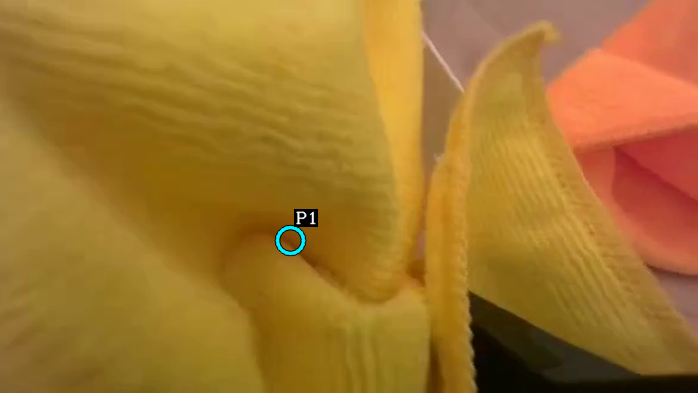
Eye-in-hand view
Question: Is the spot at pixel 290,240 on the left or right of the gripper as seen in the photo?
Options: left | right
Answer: left

